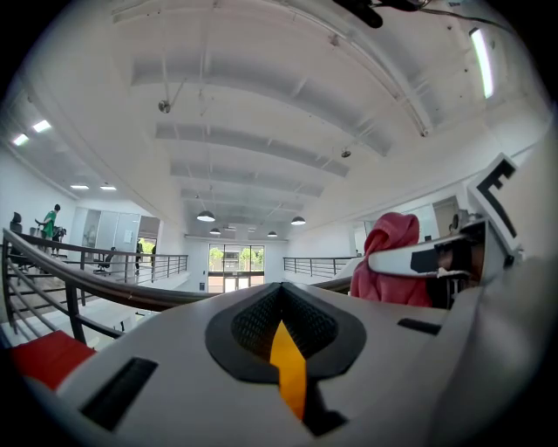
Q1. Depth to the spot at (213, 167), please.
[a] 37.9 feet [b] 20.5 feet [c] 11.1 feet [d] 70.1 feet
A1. c

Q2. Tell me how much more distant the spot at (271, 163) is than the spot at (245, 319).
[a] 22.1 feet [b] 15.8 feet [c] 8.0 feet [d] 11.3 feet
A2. d

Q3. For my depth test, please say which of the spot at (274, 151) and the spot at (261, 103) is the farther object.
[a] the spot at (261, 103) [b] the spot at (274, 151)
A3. b

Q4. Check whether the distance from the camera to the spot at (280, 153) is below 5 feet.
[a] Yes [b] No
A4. b

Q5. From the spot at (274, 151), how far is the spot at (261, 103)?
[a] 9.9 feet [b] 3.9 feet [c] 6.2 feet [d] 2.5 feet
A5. b

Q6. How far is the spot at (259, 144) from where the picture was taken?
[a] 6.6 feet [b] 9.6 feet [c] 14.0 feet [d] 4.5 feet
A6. b

